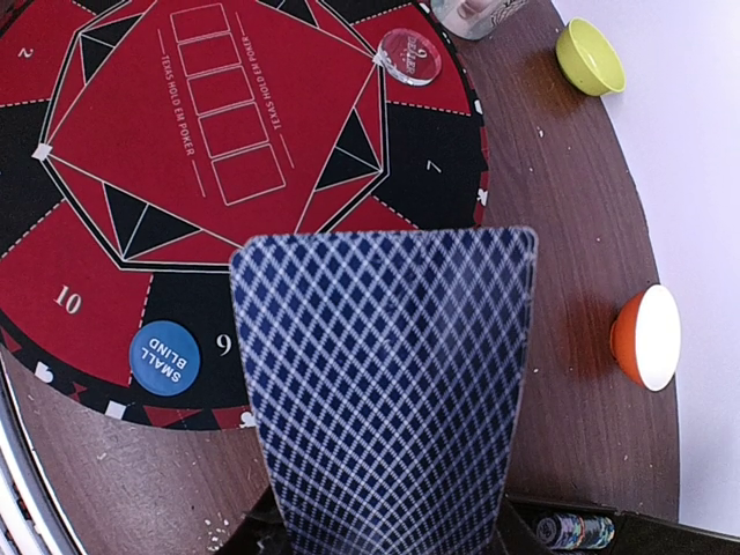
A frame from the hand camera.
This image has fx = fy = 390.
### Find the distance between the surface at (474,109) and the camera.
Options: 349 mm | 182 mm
349 mm

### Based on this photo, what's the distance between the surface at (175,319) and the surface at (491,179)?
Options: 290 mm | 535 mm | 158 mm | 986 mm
290 mm

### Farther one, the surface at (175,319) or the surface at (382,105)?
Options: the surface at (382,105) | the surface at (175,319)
the surface at (382,105)

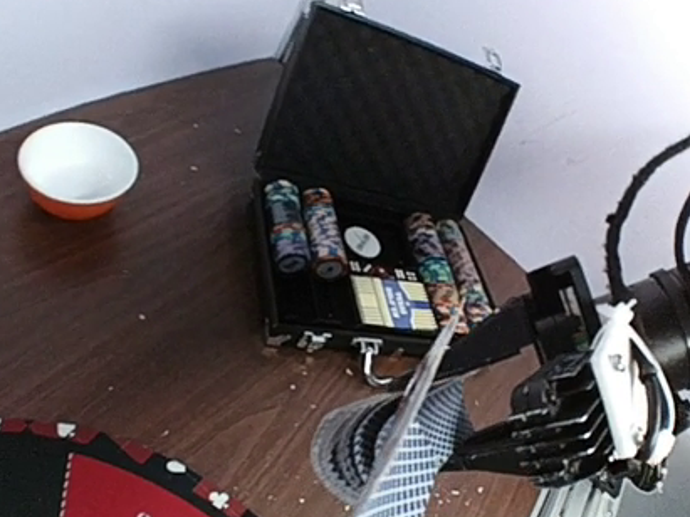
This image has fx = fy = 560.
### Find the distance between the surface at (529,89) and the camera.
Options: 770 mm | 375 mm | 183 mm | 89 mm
770 mm

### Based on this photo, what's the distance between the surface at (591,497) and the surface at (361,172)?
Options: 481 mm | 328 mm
481 mm

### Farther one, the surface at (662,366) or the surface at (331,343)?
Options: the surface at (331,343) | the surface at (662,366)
the surface at (331,343)

